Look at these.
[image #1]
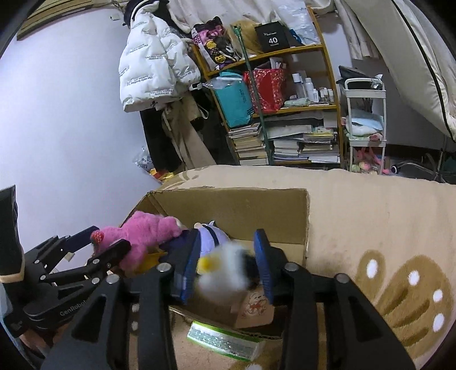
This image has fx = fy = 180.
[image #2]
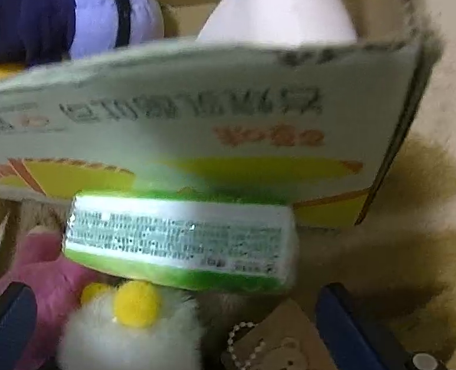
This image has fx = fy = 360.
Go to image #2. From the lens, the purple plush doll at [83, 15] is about 5.9 inches away.
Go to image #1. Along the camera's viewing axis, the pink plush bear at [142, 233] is 7.3 inches out.
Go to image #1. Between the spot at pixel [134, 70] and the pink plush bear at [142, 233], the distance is 33.4 inches.
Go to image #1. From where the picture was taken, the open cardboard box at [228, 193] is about 8.5 inches away.
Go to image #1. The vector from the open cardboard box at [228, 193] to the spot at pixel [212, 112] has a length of 41.2 inches.
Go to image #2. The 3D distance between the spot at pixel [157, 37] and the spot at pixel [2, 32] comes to 3.2 inches.
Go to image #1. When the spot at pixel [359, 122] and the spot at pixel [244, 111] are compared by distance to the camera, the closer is the spot at pixel [359, 122].
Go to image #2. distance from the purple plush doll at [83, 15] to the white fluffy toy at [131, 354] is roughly 5.8 inches
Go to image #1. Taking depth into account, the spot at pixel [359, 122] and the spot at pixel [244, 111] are 24.3 inches apart.
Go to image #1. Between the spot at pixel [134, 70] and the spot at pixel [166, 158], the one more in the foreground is the spot at pixel [134, 70].
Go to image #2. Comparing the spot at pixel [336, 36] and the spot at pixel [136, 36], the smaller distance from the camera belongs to the spot at pixel [336, 36].
